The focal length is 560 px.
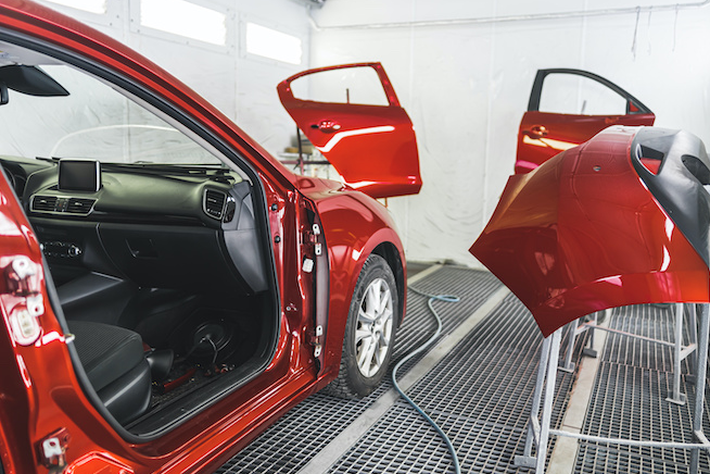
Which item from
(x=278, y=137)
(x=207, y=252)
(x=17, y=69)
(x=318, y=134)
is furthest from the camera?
(x=278, y=137)

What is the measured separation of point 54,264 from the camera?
2463 mm

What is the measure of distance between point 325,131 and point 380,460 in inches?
89.4

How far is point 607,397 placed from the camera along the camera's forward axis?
2773 mm

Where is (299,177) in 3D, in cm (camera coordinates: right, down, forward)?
(-22, -23, 224)

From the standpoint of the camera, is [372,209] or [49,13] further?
[372,209]

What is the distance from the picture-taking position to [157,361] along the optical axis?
2.21m

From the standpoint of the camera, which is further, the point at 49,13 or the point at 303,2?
the point at 303,2

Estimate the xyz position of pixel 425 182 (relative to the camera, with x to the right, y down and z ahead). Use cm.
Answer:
(78, -61, 620)

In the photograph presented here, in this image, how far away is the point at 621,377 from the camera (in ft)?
9.87

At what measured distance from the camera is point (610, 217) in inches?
59.6

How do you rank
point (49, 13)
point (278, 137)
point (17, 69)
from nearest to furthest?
point (49, 13), point (17, 69), point (278, 137)

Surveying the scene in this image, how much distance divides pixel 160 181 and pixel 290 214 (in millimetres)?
565

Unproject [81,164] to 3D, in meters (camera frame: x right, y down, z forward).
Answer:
(-0.94, -0.25, 2.00)

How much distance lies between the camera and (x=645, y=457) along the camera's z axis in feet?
7.35

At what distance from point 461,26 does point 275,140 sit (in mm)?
2287

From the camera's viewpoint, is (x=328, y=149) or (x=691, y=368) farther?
(x=328, y=149)

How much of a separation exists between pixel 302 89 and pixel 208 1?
1.67 metres

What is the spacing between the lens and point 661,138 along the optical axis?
170cm

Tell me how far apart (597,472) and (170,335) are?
6.12 feet

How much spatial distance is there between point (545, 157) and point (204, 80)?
2.99 metres

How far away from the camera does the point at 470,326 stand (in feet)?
12.7

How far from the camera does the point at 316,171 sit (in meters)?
6.18
